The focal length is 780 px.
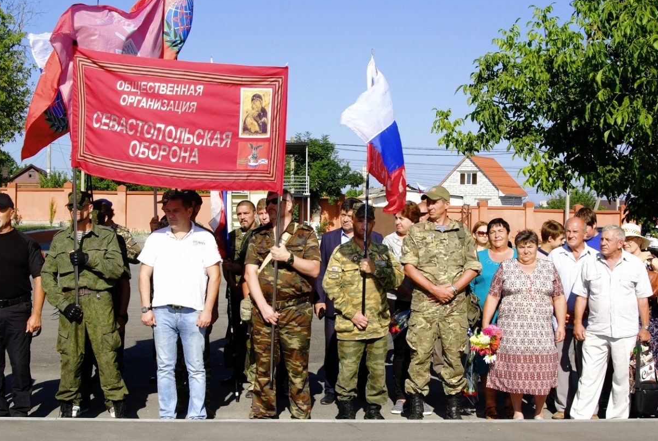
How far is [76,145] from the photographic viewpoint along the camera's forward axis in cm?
642

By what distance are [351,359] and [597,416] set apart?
8.02 feet

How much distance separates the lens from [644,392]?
680 cm

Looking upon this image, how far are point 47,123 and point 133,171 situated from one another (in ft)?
3.12

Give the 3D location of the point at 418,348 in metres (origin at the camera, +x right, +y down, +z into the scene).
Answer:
(0.77, 1.09, 6.65)

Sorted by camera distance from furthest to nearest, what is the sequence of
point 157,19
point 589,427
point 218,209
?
1. point 218,209
2. point 157,19
3. point 589,427

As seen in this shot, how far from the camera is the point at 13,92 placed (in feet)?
81.8

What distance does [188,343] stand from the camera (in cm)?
649

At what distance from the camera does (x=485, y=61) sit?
12.5 meters

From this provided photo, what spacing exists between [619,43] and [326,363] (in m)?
5.64

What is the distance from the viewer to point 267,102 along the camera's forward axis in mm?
6730

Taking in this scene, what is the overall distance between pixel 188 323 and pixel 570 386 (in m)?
3.80

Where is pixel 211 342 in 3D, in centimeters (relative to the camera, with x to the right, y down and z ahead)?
(-167, 173, 1105)

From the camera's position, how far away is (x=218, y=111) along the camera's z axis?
6632mm

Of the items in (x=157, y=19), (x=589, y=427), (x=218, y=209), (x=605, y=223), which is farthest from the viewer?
(x=605, y=223)

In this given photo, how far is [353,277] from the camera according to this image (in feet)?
22.2

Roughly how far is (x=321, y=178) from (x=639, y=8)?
45981 mm

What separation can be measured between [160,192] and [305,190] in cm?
938

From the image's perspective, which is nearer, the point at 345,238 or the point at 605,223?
the point at 345,238

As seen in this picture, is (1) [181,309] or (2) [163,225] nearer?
(1) [181,309]

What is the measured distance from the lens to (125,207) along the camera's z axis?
47.4m

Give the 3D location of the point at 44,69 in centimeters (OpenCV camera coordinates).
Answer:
(-237, -125, 653)

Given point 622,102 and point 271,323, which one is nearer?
point 271,323
